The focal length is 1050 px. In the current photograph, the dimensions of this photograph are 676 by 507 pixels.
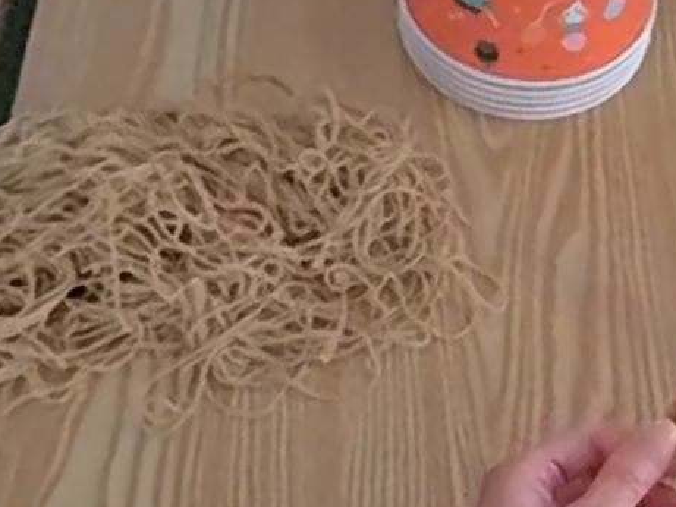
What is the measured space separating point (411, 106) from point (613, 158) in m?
0.13

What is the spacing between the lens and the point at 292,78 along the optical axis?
2.121ft

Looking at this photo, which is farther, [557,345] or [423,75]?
[423,75]

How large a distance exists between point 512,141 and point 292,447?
0.22 meters

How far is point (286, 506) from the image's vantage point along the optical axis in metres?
0.53

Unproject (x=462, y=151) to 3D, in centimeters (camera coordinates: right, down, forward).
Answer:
(7.5, -6.1, 62.3)

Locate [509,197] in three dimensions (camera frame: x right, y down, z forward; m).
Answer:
(0.101, -0.033, 0.609)

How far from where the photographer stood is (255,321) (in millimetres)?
566

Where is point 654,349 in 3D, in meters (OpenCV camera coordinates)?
(0.171, 0.053, 0.555)

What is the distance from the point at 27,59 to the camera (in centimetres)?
68.7

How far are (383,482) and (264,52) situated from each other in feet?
0.92

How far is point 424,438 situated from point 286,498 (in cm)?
7.2

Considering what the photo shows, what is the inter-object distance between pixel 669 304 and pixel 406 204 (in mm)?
156

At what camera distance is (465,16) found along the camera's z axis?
587 mm

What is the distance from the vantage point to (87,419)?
0.56m

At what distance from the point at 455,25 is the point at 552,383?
0.688ft

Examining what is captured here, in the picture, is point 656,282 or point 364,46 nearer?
point 656,282

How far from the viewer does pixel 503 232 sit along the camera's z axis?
59.7cm

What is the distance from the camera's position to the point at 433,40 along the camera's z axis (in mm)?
618

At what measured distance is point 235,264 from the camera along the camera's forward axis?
0.57m

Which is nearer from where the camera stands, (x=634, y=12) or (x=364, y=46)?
(x=634, y=12)
